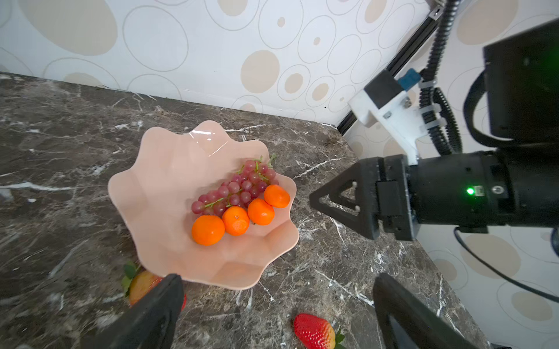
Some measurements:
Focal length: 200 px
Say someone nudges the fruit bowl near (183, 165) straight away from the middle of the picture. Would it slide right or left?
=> Left
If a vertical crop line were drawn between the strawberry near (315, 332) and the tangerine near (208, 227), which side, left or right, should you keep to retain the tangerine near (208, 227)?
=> Left
